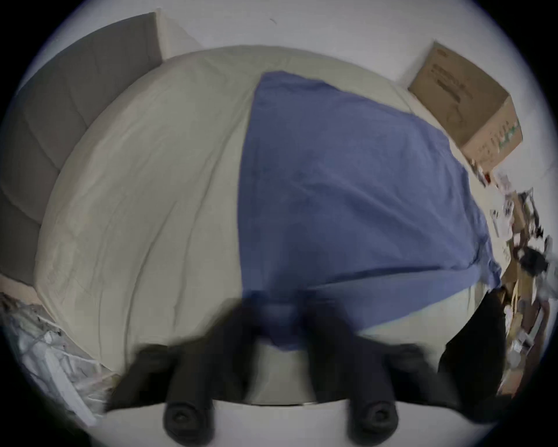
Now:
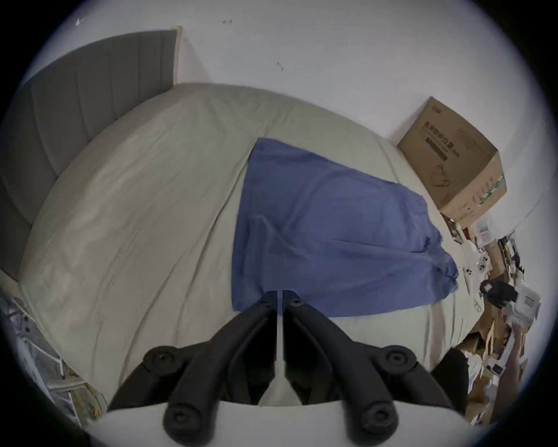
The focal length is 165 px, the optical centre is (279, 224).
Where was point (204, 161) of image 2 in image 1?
[209, 98]
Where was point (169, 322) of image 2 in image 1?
[178, 259]
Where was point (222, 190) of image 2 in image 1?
[232, 114]
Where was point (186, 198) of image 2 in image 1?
[193, 128]
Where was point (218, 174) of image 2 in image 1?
[227, 104]
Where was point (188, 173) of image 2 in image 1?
[193, 110]
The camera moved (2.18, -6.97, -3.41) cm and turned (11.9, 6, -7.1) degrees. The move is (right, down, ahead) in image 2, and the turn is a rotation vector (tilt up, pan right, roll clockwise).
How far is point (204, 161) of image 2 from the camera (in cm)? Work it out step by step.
Match in image 1: (209, 98)
Lens distortion: too large to triangulate
Depth ≈ 28.8 cm
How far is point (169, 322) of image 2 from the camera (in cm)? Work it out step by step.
Match in image 1: (178, 259)
Lens distortion: too large to triangulate
Depth ≈ 14.2 cm
